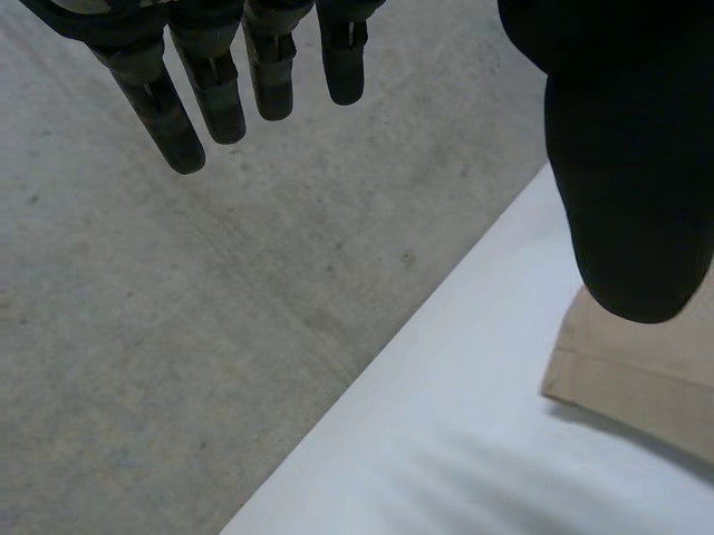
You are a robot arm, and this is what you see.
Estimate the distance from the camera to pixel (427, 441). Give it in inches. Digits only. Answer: 15.5
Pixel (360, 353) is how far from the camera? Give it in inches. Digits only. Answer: 27.2
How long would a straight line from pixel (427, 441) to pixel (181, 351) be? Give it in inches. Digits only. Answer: 14.8
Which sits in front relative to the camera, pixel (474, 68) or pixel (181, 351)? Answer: pixel (181, 351)
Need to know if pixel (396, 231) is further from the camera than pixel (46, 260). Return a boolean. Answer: True
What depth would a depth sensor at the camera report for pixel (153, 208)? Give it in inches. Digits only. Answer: 24.2
